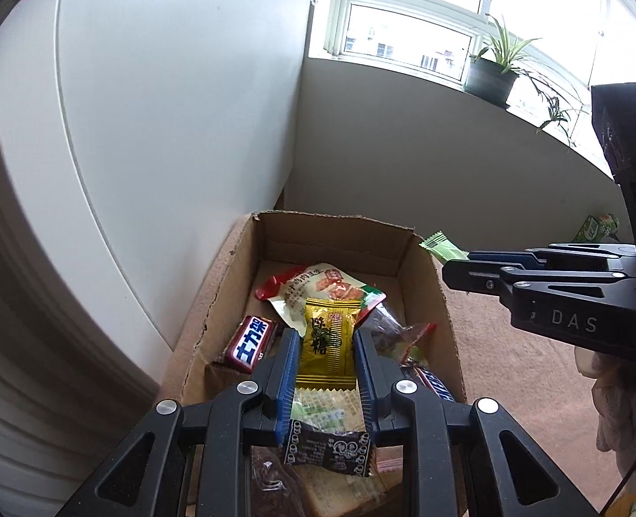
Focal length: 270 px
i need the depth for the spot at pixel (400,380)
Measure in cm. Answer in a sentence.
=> From the viewpoint of this photo, the spot at pixel (400,380) is 7.7 centimetres away.
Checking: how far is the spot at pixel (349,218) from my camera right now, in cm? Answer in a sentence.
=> Relative to the camera, the spot at pixel (349,218) sits at a depth of 25.4 centimetres.
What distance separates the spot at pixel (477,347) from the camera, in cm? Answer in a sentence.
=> From the viewpoint of this photo, the spot at pixel (477,347) is 23.2 centimetres away.
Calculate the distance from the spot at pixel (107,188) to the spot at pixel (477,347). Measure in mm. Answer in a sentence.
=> Going straight from the spot at pixel (107,188) to the spot at pixel (477,347) covers 330 millimetres.
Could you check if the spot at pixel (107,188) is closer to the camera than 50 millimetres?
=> Nope
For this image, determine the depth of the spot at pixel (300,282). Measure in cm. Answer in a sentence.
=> In this image, the depth of the spot at pixel (300,282) is roughly 23.5 centimetres.
